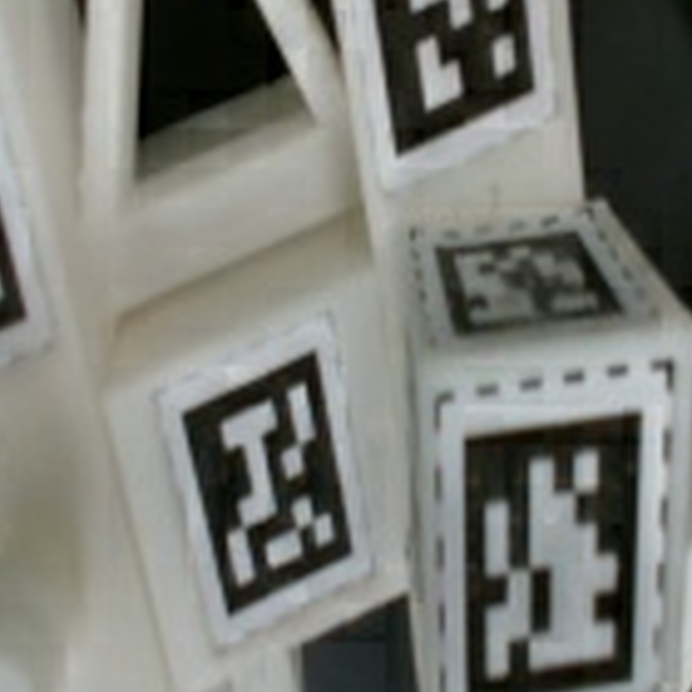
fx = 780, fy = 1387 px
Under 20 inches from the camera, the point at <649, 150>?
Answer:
yep
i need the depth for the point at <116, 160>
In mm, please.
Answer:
Roughly 113 millimeters.
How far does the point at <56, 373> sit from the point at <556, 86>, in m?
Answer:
They're about 0.071 meters apart.
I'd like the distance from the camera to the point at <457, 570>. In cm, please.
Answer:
Looks like 8.5 centimeters.
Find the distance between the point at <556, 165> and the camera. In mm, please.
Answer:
That's 108 millimeters.
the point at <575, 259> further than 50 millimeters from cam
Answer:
yep
